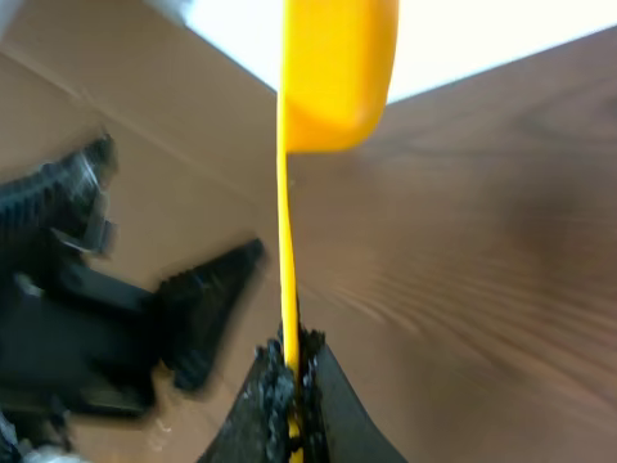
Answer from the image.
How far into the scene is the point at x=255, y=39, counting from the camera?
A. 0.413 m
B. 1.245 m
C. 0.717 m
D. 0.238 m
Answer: C
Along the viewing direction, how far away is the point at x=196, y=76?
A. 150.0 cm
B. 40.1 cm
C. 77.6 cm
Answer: C
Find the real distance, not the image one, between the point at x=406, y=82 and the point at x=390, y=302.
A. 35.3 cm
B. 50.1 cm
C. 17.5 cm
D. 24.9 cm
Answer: A
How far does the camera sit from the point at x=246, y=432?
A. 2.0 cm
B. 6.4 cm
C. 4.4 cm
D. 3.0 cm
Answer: B
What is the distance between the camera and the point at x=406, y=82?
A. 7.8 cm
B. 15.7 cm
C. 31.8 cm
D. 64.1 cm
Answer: D
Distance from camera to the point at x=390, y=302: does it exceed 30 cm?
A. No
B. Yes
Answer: B
